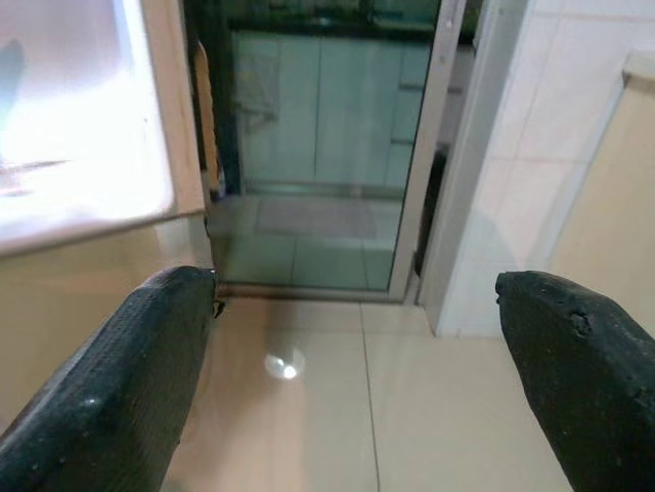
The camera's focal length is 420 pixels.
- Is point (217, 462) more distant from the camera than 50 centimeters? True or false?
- true
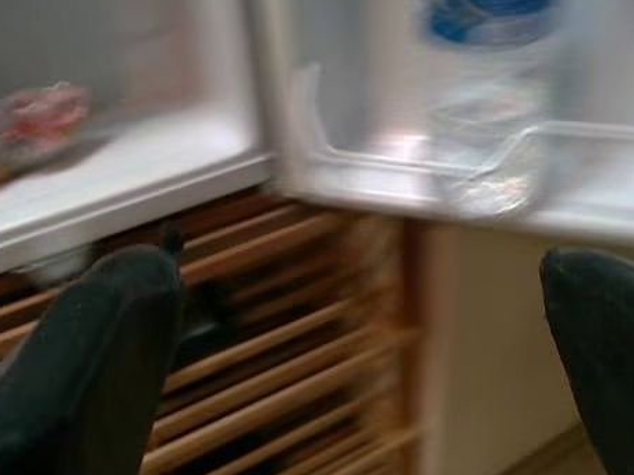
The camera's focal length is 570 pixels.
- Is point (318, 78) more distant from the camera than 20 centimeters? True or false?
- true
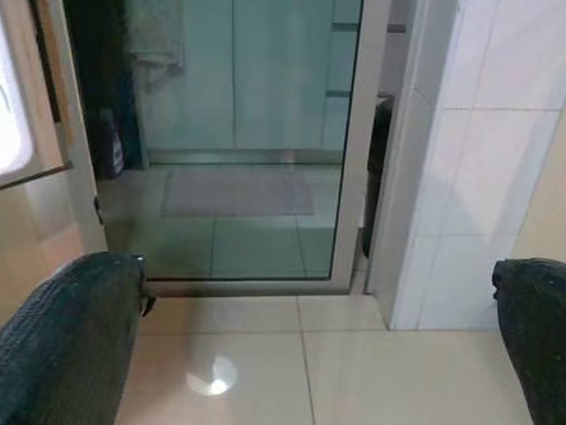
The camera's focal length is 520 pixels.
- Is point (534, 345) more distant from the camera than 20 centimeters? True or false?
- false
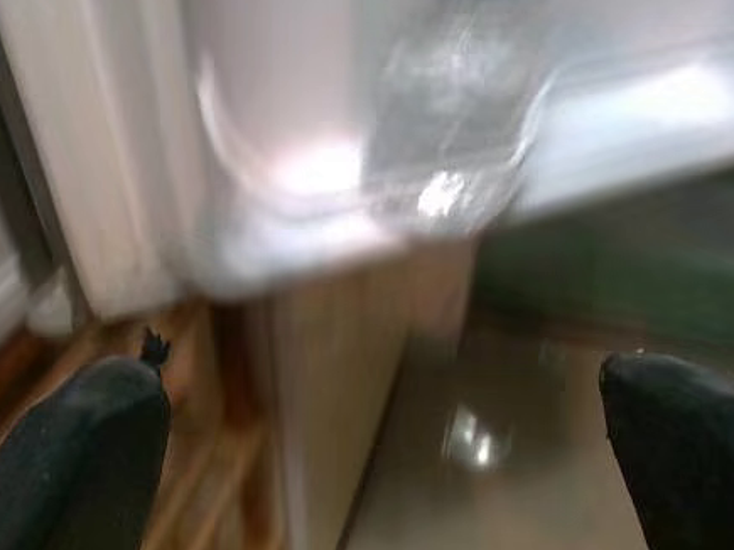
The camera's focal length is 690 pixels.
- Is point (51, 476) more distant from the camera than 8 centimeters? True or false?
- false
